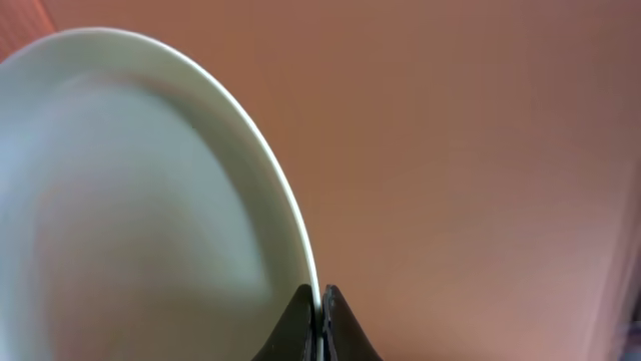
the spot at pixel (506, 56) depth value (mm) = 380
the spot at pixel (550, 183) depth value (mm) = 420
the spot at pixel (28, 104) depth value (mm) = 124
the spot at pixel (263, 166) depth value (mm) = 103
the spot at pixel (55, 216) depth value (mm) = 125
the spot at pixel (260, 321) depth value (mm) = 107
